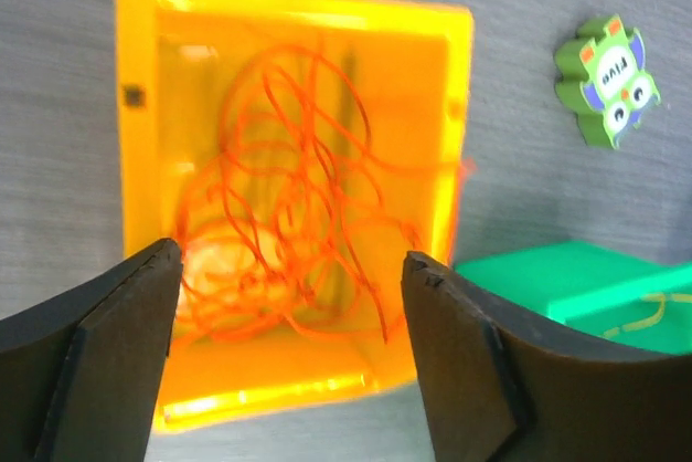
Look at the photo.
1. Figure out whether the orange bin @ column 294, row 86 or the green owl tile @ column 606, row 88 is nearer the camera. Use a full sentence.
Looking at the green owl tile @ column 606, row 88 and the orange bin @ column 294, row 86, the camera sits closer to the orange bin.
2. Is the green owl tile @ column 606, row 88 more than 100 mm in width? Answer yes or no.
No.
3. How far is it from the green owl tile @ column 606, row 88 over to the orange bin @ column 294, row 86? Use a full sentence.
The estimated distance from the orange bin @ column 294, row 86 to the green owl tile @ column 606, row 88 is 192 mm.
